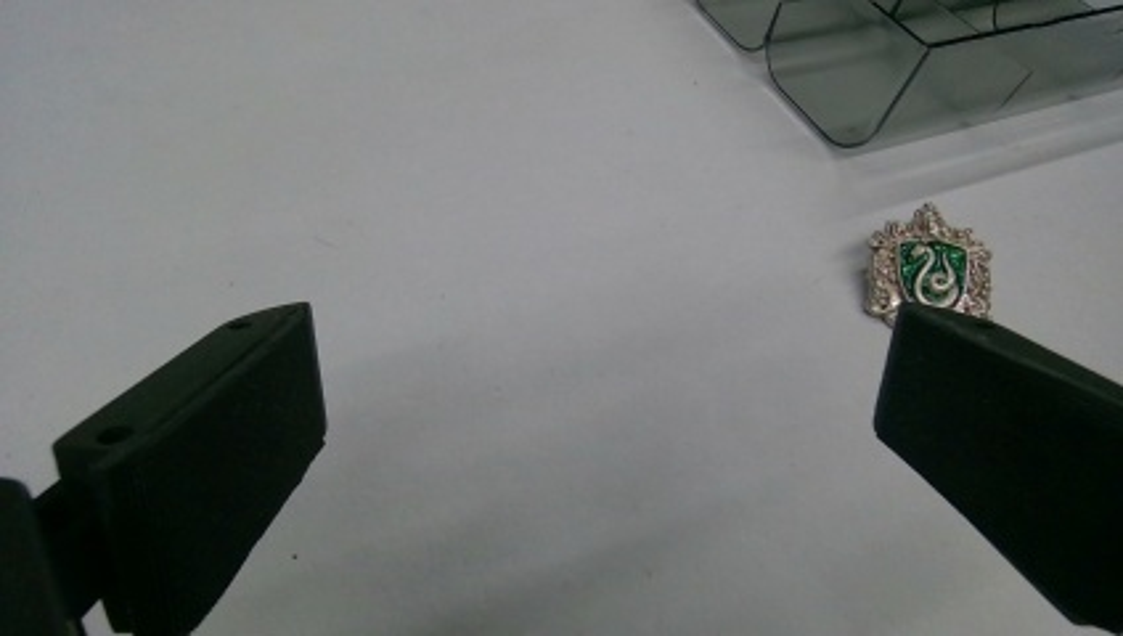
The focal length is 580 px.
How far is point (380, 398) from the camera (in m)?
0.137
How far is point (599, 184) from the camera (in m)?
0.183
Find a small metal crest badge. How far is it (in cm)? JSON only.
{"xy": [930, 261], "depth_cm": 15.9}
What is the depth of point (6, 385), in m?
0.133
